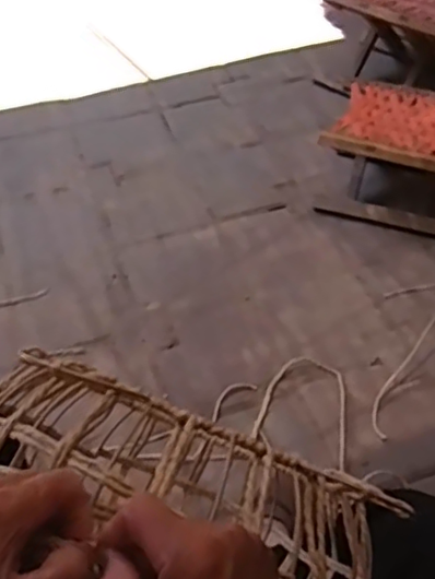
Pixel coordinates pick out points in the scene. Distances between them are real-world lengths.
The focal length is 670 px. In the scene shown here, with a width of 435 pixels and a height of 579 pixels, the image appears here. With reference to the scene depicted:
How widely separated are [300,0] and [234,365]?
132.7 centimetres

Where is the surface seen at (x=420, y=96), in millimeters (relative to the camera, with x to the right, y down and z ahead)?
(404, -385, 1319)

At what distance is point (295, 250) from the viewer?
132.1 cm

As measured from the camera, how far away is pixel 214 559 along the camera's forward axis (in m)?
0.300

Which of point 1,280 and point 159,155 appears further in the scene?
point 159,155

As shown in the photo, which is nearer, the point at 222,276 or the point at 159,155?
the point at 222,276

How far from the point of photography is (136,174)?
147.3cm

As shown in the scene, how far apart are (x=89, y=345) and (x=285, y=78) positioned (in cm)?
97.2

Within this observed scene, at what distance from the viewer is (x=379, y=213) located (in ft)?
4.484

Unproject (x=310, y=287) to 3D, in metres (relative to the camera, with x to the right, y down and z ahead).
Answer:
(0.177, -0.003, 1.261)

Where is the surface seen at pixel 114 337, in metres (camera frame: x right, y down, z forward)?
(-0.177, 0.082, 1.162)

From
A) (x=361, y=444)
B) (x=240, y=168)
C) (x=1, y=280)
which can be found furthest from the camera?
(x=240, y=168)

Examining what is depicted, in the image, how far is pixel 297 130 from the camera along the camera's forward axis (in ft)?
5.154

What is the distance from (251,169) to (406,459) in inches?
28.59

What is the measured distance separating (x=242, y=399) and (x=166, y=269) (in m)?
0.338

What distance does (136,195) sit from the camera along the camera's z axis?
1.423 m

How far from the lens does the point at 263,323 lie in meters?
1.200

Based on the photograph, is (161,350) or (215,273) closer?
(161,350)

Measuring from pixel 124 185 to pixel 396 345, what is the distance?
0.670 metres

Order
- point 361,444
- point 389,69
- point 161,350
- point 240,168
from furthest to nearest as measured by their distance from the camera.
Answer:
point 389,69, point 240,168, point 161,350, point 361,444

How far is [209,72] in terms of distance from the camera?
172.7 cm

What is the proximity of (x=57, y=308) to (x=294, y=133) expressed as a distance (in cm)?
70.3

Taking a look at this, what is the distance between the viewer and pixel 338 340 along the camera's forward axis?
1.171 meters
